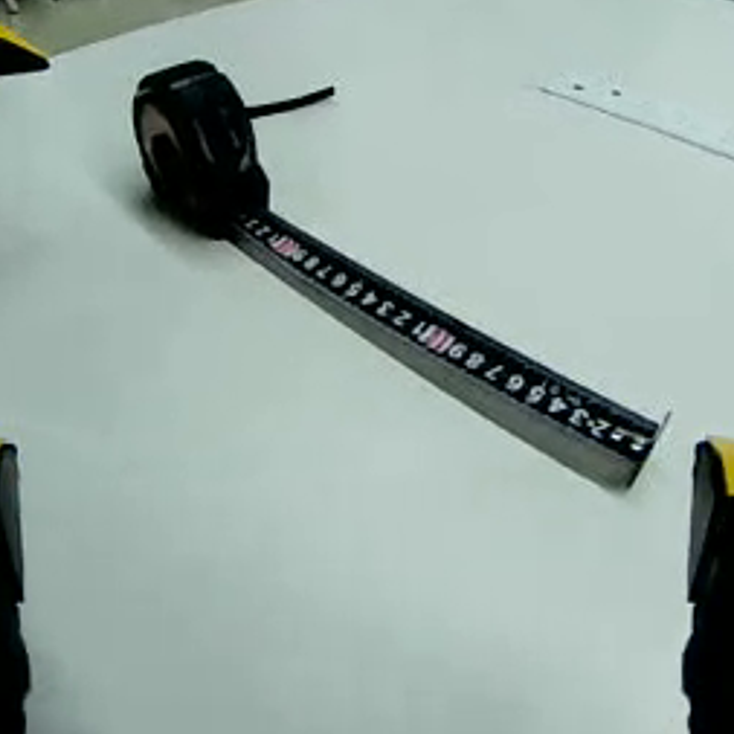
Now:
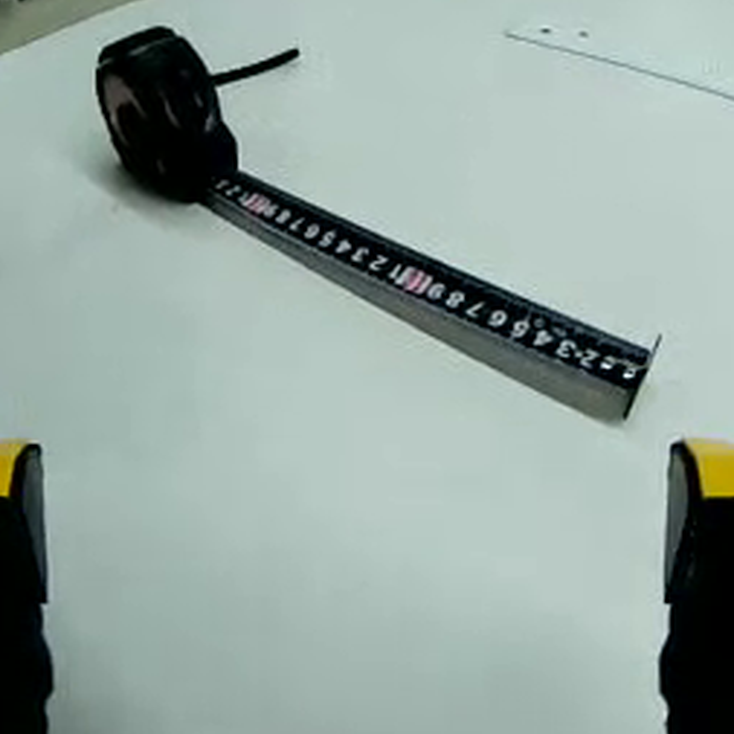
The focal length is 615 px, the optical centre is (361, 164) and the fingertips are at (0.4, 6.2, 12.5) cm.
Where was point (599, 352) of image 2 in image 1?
[610, 422]
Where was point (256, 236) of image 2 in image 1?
[282, 278]
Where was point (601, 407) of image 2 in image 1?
[607, 476]
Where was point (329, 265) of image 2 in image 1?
[352, 315]
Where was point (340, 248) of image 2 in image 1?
[366, 299]
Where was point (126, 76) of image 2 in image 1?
[163, 108]
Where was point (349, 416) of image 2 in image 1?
[363, 466]
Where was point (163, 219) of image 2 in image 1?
[190, 250]
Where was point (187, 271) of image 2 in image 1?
[208, 304]
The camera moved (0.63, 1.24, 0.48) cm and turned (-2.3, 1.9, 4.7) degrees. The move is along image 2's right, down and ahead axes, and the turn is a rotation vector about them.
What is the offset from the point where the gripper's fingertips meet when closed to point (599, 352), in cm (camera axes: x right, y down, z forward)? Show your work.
Same point in image 1: (610, 422)
Lens distortion: too large to triangulate
Depth by eye ≈ 20.4 cm
Right of the camera ≈ 8.6 cm
Down from the camera ≈ 6.8 cm
Offset = (right, down, depth) − fingertips = (8.6, 6.8, 20.4) − (0.4, 6.2, 12.5) = (8.2, 0.6, 7.9) cm
If I closed now, would that point be between the fingertips? no
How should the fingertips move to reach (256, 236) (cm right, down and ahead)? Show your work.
Same point in image 1: (282, 278)
Lens distortion: small
With the camera's turn undone = (282, 278) rotated by (2.3, -1.9, -4.7) degrees = (270, 260)
Disparity in y = 260 − 236 = 24 px
Pixels from centre = 260 − 164 = 96 px
Depth = (focal length × move down − pixels from centre × move ahead) / disparity = (615 × 1.24 − 96 × 0.48) / 24 = (762.6 − 46.08) / 24 = 716.52 / 24 = 29.9 cm
Right of the camera = (x − centre x) × depth / focal length = (256 − 361) × 29.9 / 615 = -5.1 cm
Down from the camera = (y − centre y) × depth / focal length = (236 − 164) × 29.9 / 615 = 3.5 cm
Offset = (right, down, depth) − fingertips = (-5.1, 3.5, 29.9) − (0.4, 6.2, 12.5) = (-5.5, -2.7, 17.4) cm
If I closed now, would that point be between the fingertips? no
